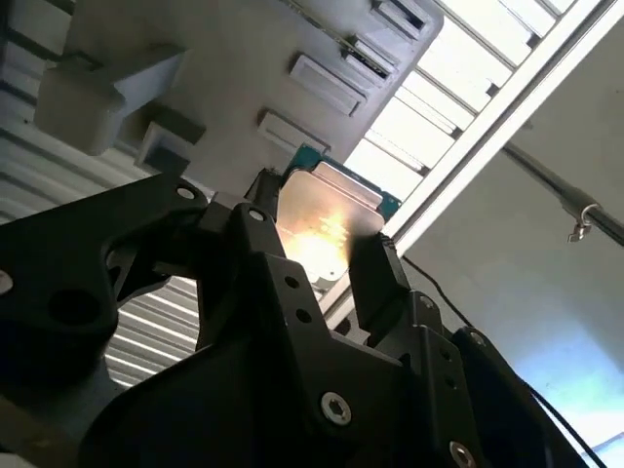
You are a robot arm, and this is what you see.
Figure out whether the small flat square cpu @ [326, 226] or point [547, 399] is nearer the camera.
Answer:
The small flat square cpu @ [326, 226].
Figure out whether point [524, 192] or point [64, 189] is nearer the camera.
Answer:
Point [64, 189].
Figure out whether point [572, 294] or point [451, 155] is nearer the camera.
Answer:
Point [451, 155].
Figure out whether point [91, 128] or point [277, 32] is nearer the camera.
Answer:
Point [91, 128].
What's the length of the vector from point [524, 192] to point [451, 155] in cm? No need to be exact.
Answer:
113 cm.
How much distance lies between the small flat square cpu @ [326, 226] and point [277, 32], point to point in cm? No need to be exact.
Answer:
19 cm.
